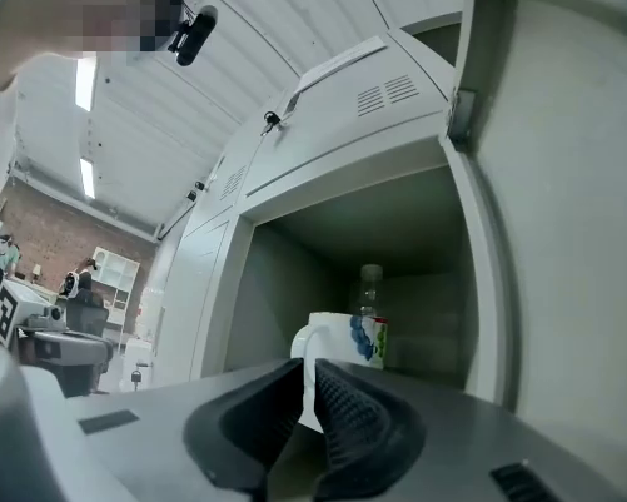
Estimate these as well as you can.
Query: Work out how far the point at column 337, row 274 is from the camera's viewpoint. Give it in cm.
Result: Looks like 49.5 cm.
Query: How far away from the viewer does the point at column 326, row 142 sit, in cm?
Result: The depth is 19.3 cm.
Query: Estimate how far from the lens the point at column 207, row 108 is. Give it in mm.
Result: It's 1418 mm away.
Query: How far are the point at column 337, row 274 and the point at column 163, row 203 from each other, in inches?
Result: 147.9 in or so.
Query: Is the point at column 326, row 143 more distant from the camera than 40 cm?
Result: Nope
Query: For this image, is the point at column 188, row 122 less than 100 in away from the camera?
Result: Yep
